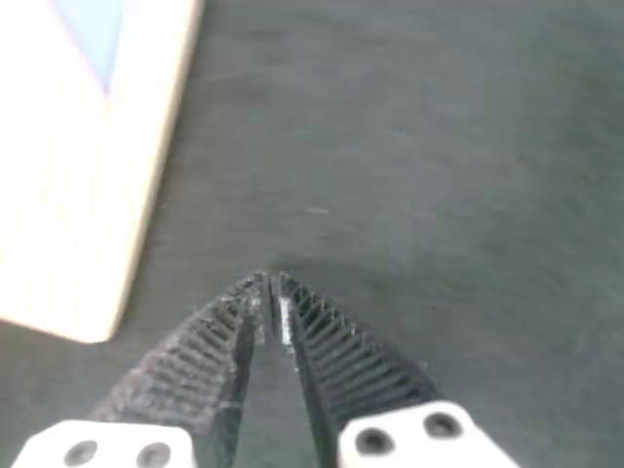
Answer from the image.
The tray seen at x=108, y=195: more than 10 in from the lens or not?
No
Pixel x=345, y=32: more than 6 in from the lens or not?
No
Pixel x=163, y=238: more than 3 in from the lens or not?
Yes
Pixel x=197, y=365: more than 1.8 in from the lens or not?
Yes
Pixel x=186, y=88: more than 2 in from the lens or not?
Yes
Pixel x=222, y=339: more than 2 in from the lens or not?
Yes
